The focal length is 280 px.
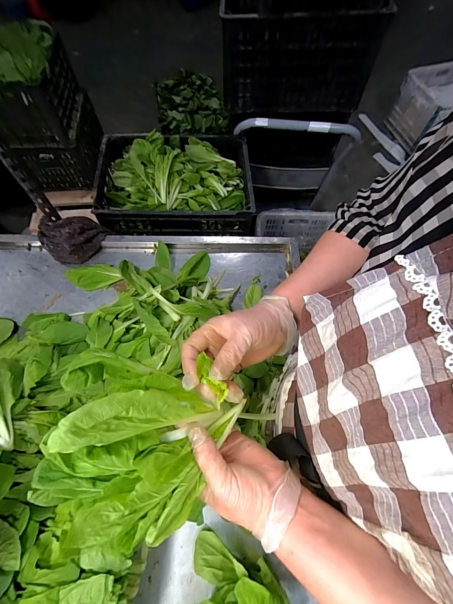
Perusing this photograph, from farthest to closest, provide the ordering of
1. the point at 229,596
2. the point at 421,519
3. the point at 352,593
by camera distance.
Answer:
the point at 229,596 → the point at 352,593 → the point at 421,519

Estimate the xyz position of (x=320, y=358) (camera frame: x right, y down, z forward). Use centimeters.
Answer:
(9.4, 5.7, 27.8)

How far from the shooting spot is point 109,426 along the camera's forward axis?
0.234 metres

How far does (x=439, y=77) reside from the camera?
147.4 cm

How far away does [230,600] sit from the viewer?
377 mm

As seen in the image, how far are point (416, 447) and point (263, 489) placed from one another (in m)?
0.154

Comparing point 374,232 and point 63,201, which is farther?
point 63,201

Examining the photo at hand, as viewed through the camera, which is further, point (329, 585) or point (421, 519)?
point (329, 585)

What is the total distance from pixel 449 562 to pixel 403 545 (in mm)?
42

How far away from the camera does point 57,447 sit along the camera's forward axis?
0.212 metres

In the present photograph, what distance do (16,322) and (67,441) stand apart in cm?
45.2

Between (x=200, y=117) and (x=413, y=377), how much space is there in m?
1.395

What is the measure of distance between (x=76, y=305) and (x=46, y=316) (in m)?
0.056

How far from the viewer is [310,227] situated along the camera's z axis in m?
1.308

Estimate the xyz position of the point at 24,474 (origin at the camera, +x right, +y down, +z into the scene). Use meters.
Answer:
(-0.261, 0.223, 0.360)

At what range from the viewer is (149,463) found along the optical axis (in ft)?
0.826

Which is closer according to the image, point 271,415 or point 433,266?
point 433,266

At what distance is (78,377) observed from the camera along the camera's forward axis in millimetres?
261

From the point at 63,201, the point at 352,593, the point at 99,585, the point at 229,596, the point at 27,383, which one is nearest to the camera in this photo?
the point at 352,593

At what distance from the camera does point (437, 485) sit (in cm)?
16.4

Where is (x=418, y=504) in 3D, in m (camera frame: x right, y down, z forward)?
(0.122, 0.128, 0.177)

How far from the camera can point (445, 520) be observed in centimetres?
15.9

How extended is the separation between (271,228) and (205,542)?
3.836 feet
